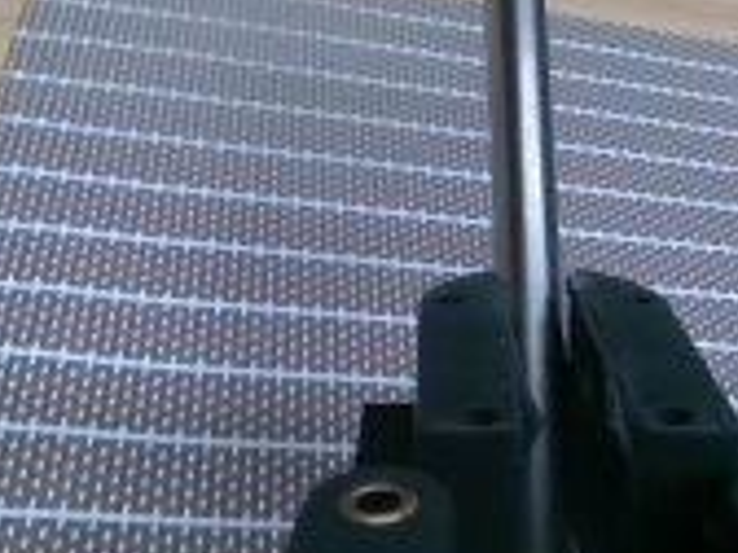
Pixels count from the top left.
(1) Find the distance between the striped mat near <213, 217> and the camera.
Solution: 168 mm
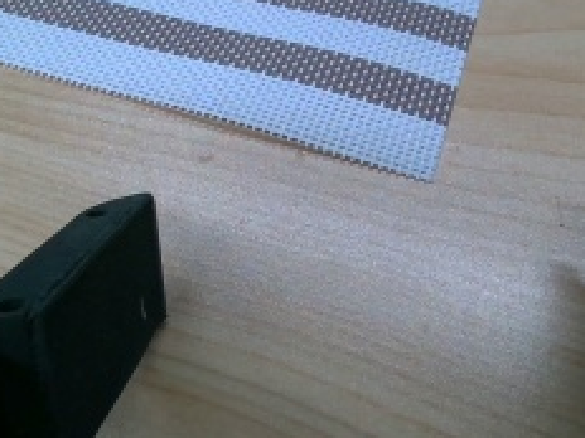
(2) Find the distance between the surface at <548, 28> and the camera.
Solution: 127 mm
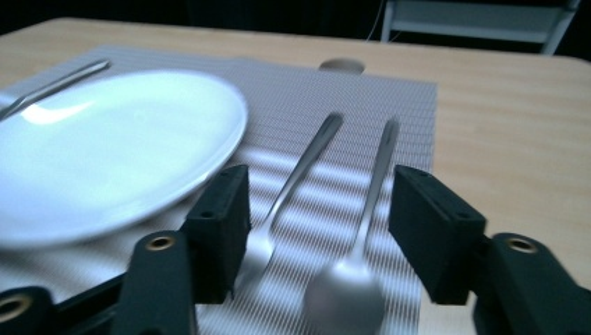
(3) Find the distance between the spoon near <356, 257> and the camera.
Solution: 158 mm
